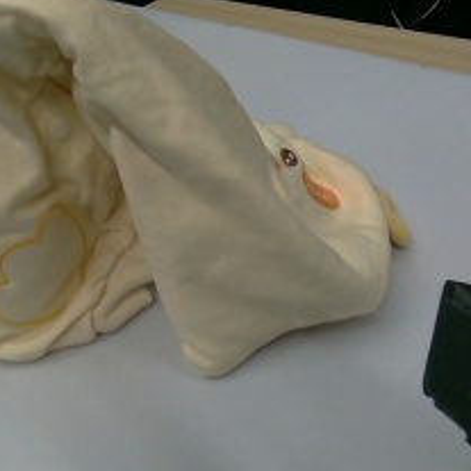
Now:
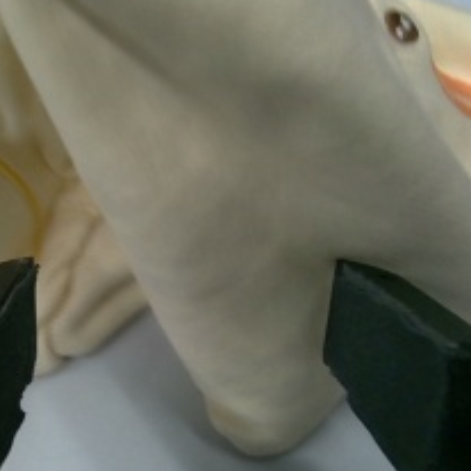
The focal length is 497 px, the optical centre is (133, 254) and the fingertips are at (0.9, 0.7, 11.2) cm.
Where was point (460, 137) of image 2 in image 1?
[314, 213]
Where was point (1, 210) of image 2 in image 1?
[70, 244]
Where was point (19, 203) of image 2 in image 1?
[79, 241]
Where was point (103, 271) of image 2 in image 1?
[125, 281]
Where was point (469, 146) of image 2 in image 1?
[321, 218]
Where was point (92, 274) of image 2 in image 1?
[118, 282]
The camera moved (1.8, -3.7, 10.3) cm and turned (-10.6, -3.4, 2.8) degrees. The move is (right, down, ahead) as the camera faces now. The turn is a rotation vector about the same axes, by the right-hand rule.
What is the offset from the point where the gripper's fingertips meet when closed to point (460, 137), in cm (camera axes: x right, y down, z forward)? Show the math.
In image 1: (314, 213)
Lens distortion: small
With the camera's turn undone = (314, 213) rotated by (10.6, 3.4, -2.8) degrees = (351, 105)
Disparity in x = 351 - 460 = -109 px
Pixels from centre = 351 - 133 = 218 px
Depth = (focal length * move right - pixels from centre * move ahead) / disparity = (497 * 1.8 - 218 * 10.3) / (-109) = (894.6 - 2245.4) / (-109) = -1350.8 / (-109) = 12.4 cm
Right of the camera = (x - centre x) * depth / focal length = (460 - 133) * 12.4 / 497 = 8.2 cm
Down from the camera = (y - centre y) * depth / focal length = (137 - 254) * 12.4 / 497 = -2.9 cm
Offset = (right, down, depth) - fingertips = (8.2, -2.9, 12.4) - (0.9, 0.7, 11.2) = (7.3, -3.6, 1.2) cm
Is that point where the fingertips would close? no
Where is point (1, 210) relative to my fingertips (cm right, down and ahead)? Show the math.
In image 1: (70, 244)
Lens distortion: small
With the camera's turn undone = (70, 244) rotated by (10.6, 3.4, -2.8) degrees = (96, 153)
Disparity in x = 96 - 1 = 95 px
Pixels from centre = 96 - 133 = -37 px
Depth = (focal length * move right - pixels from centre * move ahead) / disparity = (497 * 1.8 - (-37) * 10.3) / 95 = (894.6 - (-381.1)) / 95 = 1275.7 / 95 = 13.4 cm
Right of the camera = (x - centre x) * depth / focal length = (1 - 133) * 13.4 / 497 = -3.6 cm
Down from the camera = (y - centre y) * depth / focal length = (210 - 254) * 13.4 / 497 = -1.2 cm
Offset = (right, down, depth) - fingertips = (-3.6, -1.2, 13.4) - (0.9, 0.7, 11.2) = (-4.5, -1.9, 2.2) cm
Is that point where the fingertips would close? no
